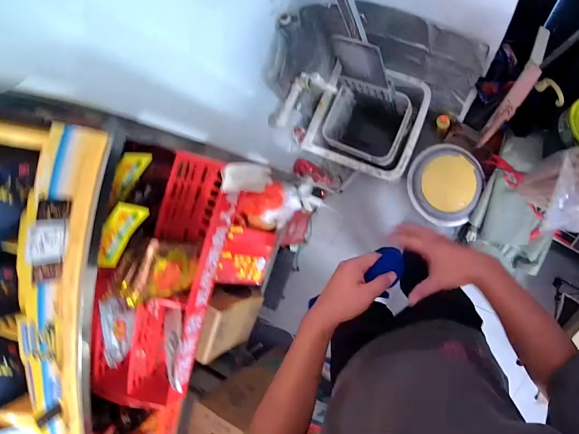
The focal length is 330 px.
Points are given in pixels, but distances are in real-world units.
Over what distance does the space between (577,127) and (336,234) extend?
1065mm

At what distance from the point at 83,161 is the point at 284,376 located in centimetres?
41.5

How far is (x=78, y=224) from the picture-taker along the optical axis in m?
0.42

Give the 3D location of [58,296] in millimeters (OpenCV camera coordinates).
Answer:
(-358, 112, 410)

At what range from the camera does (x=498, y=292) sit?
40.8 centimetres

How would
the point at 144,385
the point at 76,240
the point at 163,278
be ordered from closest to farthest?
the point at 76,240 → the point at 163,278 → the point at 144,385

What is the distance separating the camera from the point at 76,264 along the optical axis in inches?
16.84

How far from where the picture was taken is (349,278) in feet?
1.53

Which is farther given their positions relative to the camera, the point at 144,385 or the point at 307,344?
the point at 144,385

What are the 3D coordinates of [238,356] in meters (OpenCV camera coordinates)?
(-0.221, 0.584, 1.310)

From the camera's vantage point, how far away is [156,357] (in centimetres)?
82.6

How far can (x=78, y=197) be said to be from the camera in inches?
15.87

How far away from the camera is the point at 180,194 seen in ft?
2.39

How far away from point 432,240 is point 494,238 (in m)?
0.63

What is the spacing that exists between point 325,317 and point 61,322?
0.42 metres

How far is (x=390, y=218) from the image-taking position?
1425 mm

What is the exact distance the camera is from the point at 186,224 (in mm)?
784

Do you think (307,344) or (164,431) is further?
(164,431)

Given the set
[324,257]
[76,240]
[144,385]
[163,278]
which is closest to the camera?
[76,240]

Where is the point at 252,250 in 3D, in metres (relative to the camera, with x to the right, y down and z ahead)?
(-0.125, 0.111, 1.100)

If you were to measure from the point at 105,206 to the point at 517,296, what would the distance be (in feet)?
2.03

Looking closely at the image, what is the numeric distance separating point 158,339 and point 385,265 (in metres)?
0.66

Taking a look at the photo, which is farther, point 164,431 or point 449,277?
point 164,431
